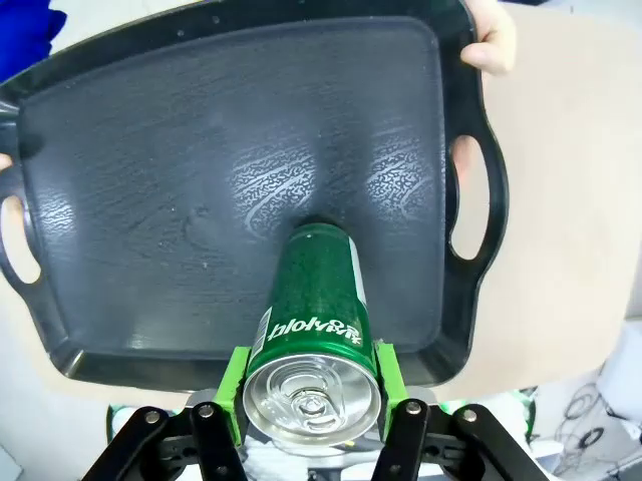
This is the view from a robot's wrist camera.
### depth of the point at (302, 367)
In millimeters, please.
112 mm, roughly.

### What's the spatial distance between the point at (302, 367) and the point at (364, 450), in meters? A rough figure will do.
About 0.82 m apart.

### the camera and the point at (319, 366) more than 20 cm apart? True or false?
False

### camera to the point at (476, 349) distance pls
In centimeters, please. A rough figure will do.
Roughly 51 cm.

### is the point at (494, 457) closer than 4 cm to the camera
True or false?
False

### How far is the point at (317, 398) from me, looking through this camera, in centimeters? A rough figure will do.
The depth is 11 cm.

